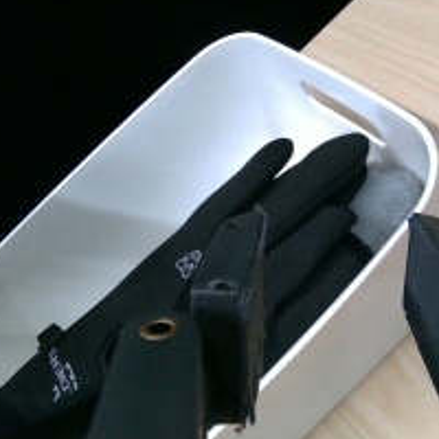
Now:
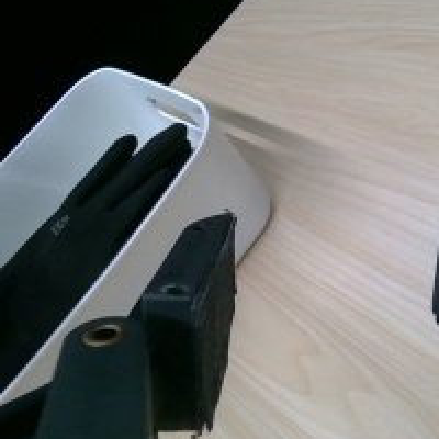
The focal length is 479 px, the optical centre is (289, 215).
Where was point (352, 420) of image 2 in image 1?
out of view
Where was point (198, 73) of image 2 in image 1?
[339, 41]
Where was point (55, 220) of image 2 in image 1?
[181, 254]
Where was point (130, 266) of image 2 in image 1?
[300, 366]
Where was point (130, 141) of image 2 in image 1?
[285, 147]
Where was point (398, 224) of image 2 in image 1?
out of view
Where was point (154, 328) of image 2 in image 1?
on the gripper
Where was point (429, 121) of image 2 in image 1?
out of view
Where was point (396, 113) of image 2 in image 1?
out of view
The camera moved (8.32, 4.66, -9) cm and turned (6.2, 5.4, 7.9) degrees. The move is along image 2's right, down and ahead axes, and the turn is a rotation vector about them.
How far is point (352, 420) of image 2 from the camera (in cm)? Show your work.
In image 1: out of view, so can't triangulate
Depth: about 24.9 cm
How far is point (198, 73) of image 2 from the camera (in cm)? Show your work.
In image 1: (339, 41)
Lens distortion: small
Without the rotation = (339, 41) rotated by (-6.2, -5.4, -7.9) degrees = (273, 96)
Shift in x = 273 - 198 = 75 px
Pixels from centre = 273 - 289 = -16 px
Depth = (focal length * move right - pixels from centre * move ahead) / shift = (479 * 8.32 - (-16) * (-9)) / 75 = (3985.28 - 144) / 75 = 3841.28 / 75 = 51.2 cm
